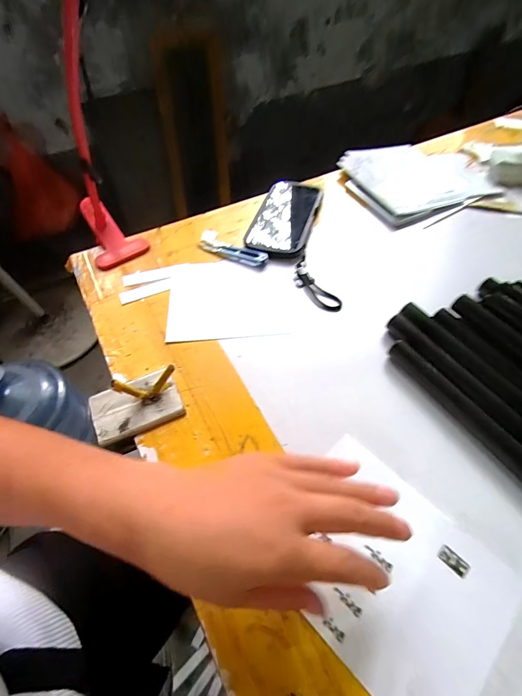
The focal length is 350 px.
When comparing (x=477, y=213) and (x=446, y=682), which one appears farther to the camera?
(x=477, y=213)

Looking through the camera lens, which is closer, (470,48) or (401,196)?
(401,196)

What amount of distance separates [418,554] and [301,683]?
11.8cm

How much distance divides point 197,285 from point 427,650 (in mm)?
398

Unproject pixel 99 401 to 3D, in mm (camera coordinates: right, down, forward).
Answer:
(-155, 51, 334)

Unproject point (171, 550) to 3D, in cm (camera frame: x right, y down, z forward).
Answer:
(-4.7, 10.7, 18.4)

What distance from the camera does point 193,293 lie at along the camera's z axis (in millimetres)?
430

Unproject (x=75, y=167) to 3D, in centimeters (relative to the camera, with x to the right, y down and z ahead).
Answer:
(-62.6, -61.0, 117.2)

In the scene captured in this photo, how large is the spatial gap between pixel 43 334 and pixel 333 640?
1.275m

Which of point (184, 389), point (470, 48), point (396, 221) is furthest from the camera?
point (470, 48)

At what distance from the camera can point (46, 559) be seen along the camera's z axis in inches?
17.46

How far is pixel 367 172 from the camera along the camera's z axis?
1.817ft

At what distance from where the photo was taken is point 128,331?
0.391m

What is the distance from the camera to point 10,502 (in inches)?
8.31

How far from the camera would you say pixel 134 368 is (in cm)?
36.1

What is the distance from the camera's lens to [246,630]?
23.8 cm

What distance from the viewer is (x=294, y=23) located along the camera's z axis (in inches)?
47.67

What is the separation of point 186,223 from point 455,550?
1.583 ft

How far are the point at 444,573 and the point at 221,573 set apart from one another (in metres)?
0.182

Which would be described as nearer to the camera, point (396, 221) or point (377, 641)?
point (377, 641)

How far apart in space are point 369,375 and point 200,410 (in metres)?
0.173

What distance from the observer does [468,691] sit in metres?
0.217

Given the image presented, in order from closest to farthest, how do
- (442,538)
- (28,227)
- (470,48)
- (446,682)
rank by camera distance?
(446,682) < (442,538) < (28,227) < (470,48)
